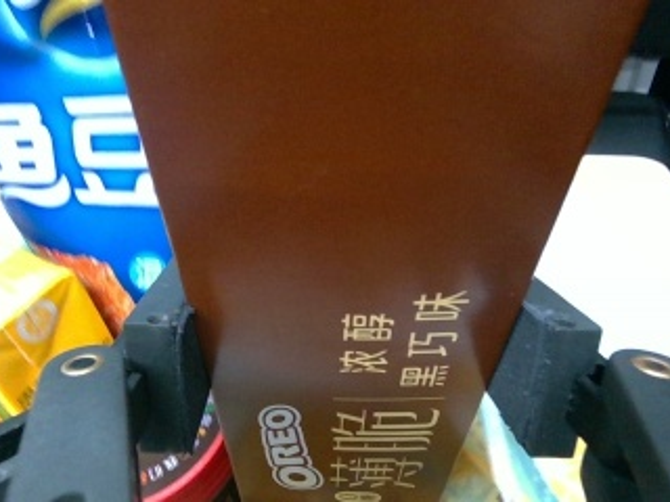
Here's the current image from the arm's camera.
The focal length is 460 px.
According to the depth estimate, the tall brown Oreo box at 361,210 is six centimetres from the camera.
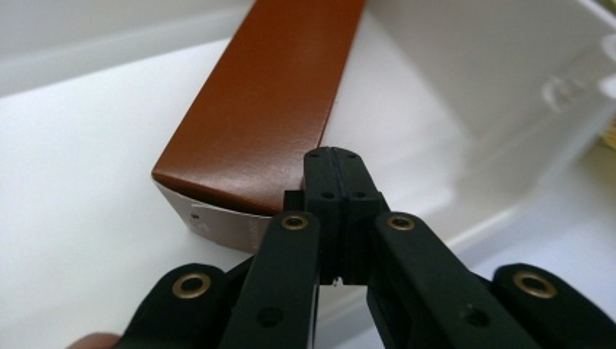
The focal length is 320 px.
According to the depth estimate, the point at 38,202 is fifteen centimetres from the camera.
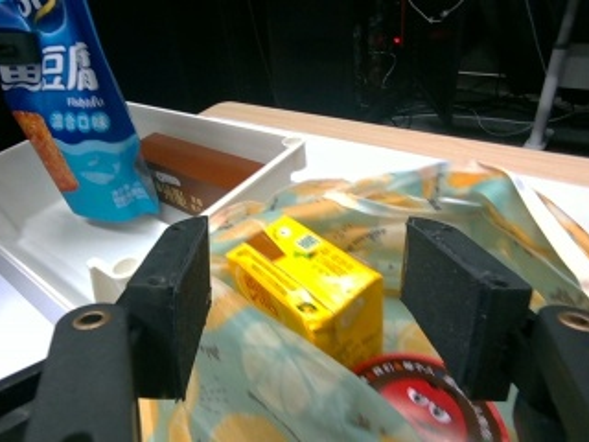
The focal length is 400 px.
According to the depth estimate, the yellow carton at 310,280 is seventeen centimetres from the camera.
